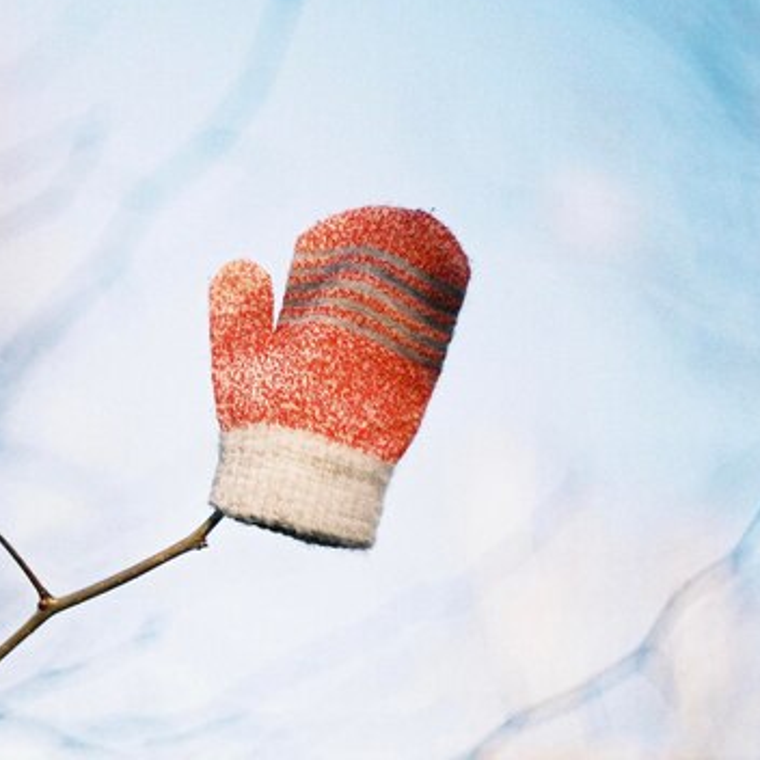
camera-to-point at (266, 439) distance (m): 0.90
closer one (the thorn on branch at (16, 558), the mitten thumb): thorn on branch
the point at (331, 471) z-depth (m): 0.89
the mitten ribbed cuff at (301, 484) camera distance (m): 0.89
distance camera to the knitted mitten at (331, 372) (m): 0.90
